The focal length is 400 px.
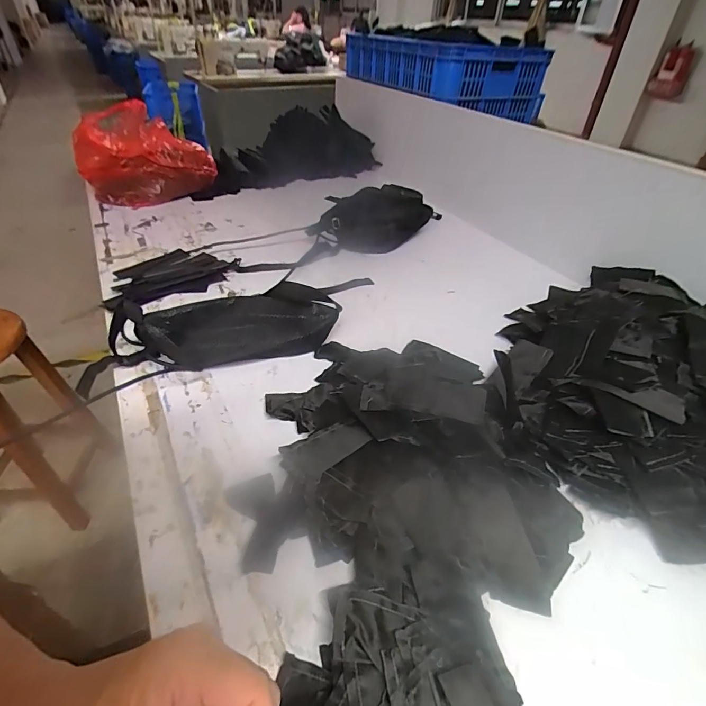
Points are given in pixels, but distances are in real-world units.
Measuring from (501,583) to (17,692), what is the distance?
35.0 cm

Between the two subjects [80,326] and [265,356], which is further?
[80,326]

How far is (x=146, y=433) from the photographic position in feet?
1.699

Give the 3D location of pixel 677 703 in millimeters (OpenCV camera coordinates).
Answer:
(260, 281, 324)

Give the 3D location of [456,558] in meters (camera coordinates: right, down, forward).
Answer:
(0.096, 0.189, 0.373)

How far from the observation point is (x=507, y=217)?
118.8cm

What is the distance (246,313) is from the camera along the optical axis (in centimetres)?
62.2

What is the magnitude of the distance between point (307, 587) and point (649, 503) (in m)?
0.364

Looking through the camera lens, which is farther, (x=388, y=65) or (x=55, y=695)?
(x=388, y=65)

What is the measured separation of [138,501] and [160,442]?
85 mm

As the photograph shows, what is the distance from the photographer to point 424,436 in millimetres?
444

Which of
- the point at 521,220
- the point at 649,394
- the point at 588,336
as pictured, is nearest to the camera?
the point at 649,394

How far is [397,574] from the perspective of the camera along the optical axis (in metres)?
0.362

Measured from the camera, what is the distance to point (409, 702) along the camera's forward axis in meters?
0.289

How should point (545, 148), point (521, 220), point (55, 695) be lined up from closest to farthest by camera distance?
point (55, 695)
point (545, 148)
point (521, 220)

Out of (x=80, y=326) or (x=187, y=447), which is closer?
(x=187, y=447)

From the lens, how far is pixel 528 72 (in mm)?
1143

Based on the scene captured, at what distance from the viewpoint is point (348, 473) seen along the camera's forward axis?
42.2 centimetres

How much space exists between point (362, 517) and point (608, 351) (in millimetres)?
414

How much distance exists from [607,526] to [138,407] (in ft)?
1.920

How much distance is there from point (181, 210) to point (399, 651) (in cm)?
107.9

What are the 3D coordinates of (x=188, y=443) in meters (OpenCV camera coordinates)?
(-0.206, 0.114, 0.506)

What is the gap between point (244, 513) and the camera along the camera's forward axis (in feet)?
1.412
